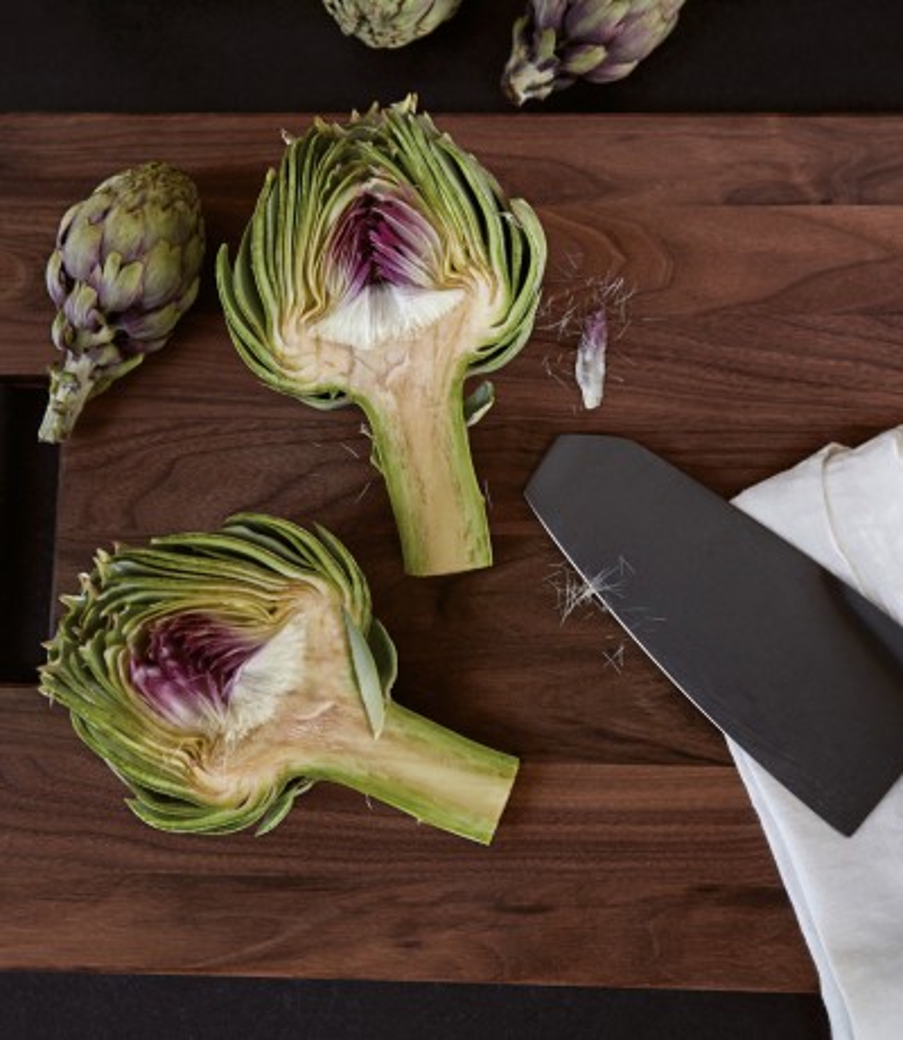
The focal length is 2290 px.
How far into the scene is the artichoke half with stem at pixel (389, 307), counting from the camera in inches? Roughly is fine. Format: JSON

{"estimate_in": 31}

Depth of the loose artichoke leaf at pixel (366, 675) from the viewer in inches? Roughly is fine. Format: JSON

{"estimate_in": 30}

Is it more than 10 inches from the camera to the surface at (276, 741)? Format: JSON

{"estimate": true}

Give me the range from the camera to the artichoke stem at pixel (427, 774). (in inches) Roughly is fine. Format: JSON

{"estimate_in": 31}

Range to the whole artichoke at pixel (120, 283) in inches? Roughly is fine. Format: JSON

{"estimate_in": 31}

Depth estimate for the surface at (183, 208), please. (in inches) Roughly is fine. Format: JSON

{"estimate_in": 31}

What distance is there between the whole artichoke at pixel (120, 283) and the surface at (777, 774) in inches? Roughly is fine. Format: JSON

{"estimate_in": 11}

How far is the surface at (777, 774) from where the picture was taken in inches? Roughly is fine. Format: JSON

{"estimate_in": 31}

